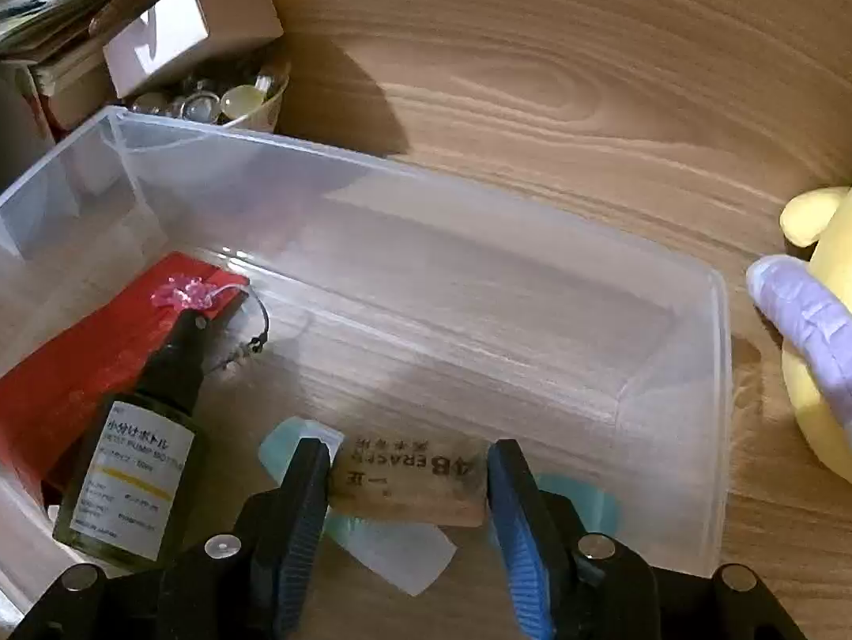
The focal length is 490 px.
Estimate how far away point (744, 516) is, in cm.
15.3
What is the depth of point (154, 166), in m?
0.192
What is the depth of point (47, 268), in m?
0.169
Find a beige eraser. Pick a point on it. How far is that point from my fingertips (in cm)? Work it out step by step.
Where the fingertips would meet: at (406, 471), depth ~ 12.9 cm
Beige eraser: at (410, 479), depth ~ 11.7 cm
Forward = object depth - fingertip depth = 11.7 - 12.9 = -1.2 cm
Right of the fingertips ~ 0.1 cm
Down from the fingertips ~ -0.2 cm
Straight-line distance = sqrt(forward**2 + right**2 + down**2) = sqrt((-1.2)**2 + 0.1**2 + (-0.2)**2) = 1.2 cm
